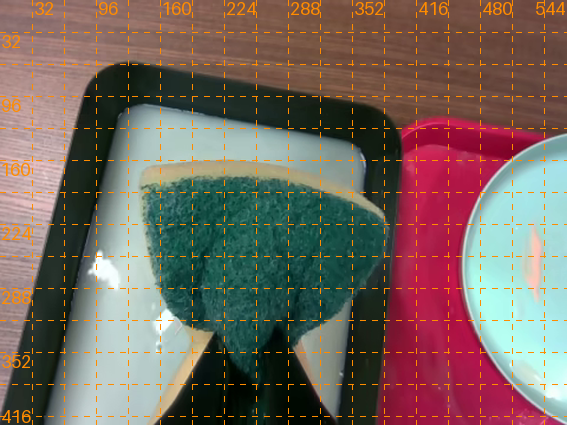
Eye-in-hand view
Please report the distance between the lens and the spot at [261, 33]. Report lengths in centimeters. 28.0 cm
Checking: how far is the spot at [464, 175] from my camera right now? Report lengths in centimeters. 27.5 cm
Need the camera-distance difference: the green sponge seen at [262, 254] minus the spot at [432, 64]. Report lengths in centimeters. -20.7 cm
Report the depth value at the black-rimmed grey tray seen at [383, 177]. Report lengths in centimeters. 24.2 cm
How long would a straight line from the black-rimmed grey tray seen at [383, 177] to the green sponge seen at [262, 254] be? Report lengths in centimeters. 17.2 cm
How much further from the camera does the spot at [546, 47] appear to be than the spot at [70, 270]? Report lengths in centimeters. 9.2 cm
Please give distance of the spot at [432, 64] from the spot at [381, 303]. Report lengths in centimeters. 18.7 cm
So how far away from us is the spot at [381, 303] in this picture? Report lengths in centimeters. 21.5 cm
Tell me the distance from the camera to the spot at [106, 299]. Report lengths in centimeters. 22.8 cm
